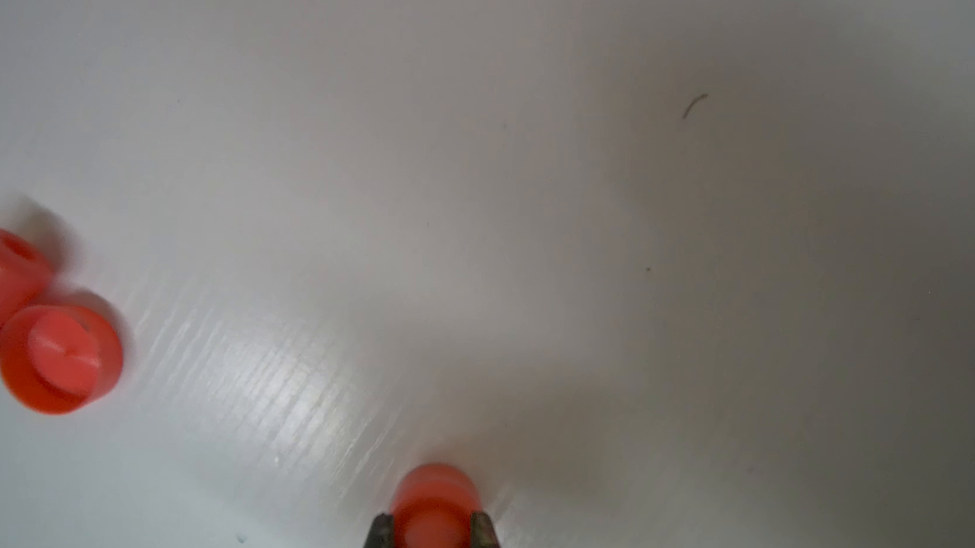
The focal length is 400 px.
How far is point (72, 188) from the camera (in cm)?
9.5
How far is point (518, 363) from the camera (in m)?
0.107
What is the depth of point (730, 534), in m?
0.115
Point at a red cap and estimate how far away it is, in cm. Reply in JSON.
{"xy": [59, 345], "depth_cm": 9.7}
